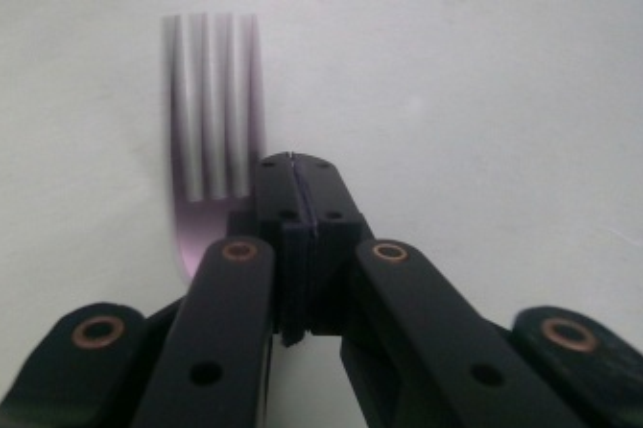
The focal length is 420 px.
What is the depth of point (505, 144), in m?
0.123
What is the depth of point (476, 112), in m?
0.122
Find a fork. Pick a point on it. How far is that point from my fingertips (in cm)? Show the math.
Where the fingertips would meet: at (281, 212), depth ≈ 10.8 cm
Fork: at (214, 43), depth ≈ 10.9 cm
Ahead = object depth − fingertip depth = 10.9 − 10.8 = 0.1 cm
Right of the fingertips ≈ -1.8 cm
Down from the fingertips ≈ -4.4 cm
Straight-line distance = √(ahead² + right² + down²) = √(0.1² + (-1.8)² + (-4.4)²) = 4.8 cm
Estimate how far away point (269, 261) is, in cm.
7.2
